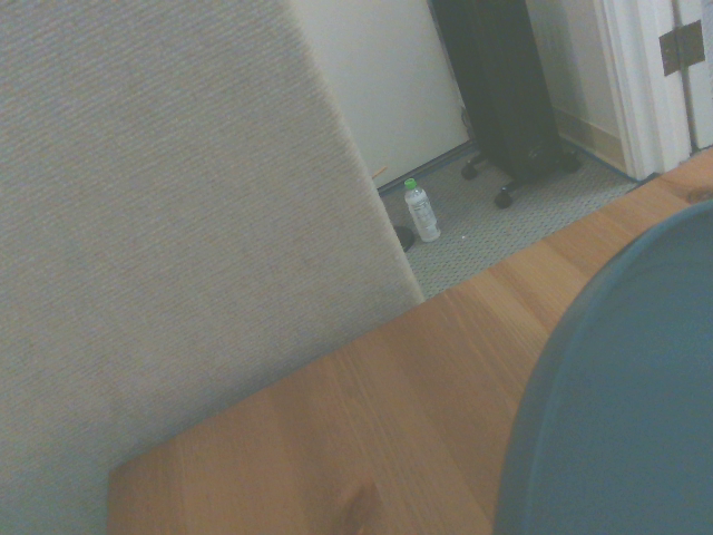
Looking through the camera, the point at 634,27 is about 5.5 ft away.
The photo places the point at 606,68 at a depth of 6.0 ft.
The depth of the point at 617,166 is 6.6 ft.
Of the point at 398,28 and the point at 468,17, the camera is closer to the point at 468,17.
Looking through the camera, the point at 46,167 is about 1.4 ft away.
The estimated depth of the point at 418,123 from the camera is 7.8 ft.
